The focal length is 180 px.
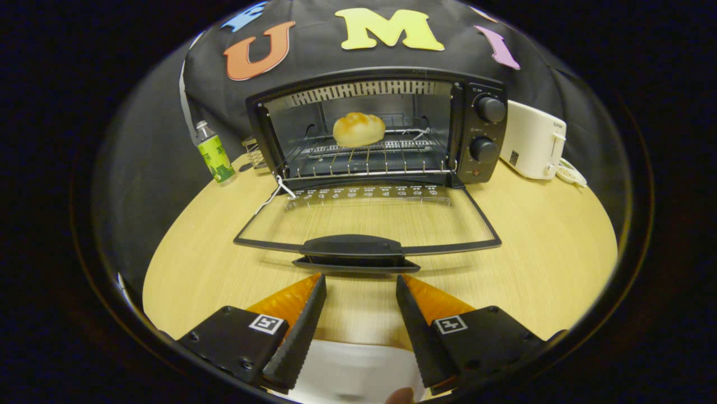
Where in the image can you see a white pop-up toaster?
[532,140]

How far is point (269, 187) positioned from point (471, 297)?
380mm

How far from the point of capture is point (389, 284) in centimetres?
15.6

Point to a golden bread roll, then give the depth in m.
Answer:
(359, 130), 0.220 m

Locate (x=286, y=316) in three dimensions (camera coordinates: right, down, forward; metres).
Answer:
(-0.043, 0.069, 0.080)

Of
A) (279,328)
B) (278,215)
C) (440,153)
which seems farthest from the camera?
(278,215)

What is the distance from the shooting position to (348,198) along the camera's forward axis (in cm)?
26.3

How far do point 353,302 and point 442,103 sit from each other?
28.4cm

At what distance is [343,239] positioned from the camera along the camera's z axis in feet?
0.501

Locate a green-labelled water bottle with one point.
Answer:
(214, 154)

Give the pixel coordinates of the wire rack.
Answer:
(364, 160)

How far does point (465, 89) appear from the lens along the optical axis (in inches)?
5.28

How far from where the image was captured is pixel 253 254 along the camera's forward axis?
204 millimetres

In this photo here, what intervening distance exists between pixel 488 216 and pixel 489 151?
94 millimetres

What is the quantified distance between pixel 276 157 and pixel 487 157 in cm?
28.8

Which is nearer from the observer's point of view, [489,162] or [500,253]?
[500,253]

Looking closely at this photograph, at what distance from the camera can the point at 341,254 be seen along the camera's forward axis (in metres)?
0.138

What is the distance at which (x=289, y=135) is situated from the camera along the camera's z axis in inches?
10.38

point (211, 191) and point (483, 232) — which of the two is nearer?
point (483, 232)

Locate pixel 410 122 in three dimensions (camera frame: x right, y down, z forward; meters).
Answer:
(0.103, -0.219, 0.349)

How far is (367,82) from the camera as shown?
0.155 m

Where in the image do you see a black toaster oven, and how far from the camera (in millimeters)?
(482, 132), 167 millimeters

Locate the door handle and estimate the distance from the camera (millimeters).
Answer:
[352, 247], 143 millimeters
